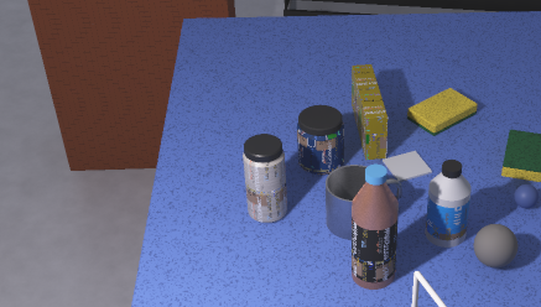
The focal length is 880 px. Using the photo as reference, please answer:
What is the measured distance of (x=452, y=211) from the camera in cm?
131.4

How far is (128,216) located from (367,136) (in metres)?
1.280

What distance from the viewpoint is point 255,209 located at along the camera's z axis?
4.635ft

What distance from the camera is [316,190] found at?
4.887 ft

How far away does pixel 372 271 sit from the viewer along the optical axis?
1.275 m

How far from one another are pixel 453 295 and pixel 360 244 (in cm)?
16.4

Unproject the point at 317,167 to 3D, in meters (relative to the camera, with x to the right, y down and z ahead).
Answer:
(0.080, 0.024, 1.505)

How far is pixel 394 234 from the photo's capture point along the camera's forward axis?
1.248 meters

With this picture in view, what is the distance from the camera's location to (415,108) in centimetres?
162.5

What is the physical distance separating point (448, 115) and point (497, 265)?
0.391 meters

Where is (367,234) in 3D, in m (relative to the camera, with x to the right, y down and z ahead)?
(0.135, 0.114, 1.234)

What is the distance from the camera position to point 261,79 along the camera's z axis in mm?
1771

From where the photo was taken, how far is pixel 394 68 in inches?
70.18

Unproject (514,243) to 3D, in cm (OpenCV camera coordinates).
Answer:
(36.2, 13.3, 128.4)

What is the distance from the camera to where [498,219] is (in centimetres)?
140.4

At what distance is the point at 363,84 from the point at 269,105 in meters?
0.209
